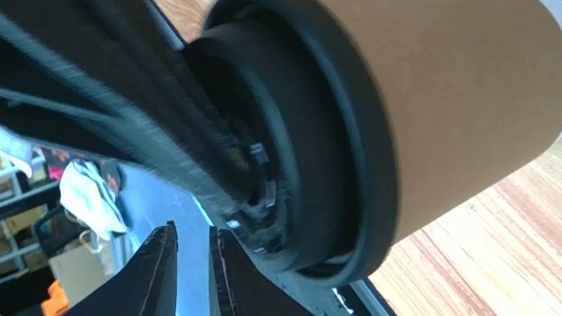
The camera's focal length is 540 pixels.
Guess how far pixel (168, 185) is from the lens.
About 60.2 cm.
closest to cam between pixel (296, 102) and pixel (513, 30)?
Pixel (296, 102).
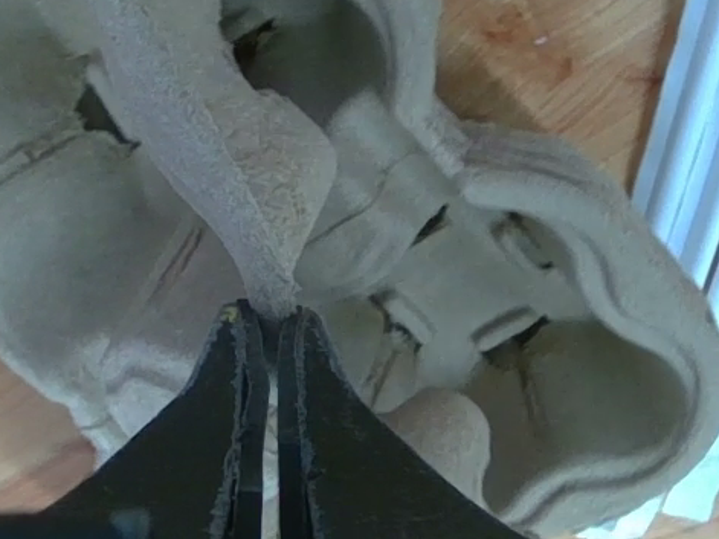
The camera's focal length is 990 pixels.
Guess how far pixel (78, 177) is from the lens.
About 18.4 cm.
closest to cam between pixel (238, 322) and pixel (599, 467)?
Pixel (238, 322).
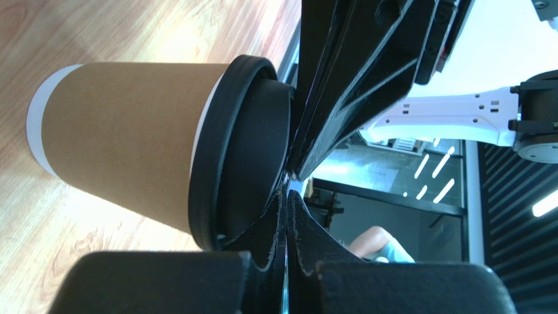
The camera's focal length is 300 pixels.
Guess how far pixel (213, 161) is from the lens.
About 10.0 cm.
closest to cam between pixel (324, 86) and pixel (188, 162)?
Pixel (188, 162).
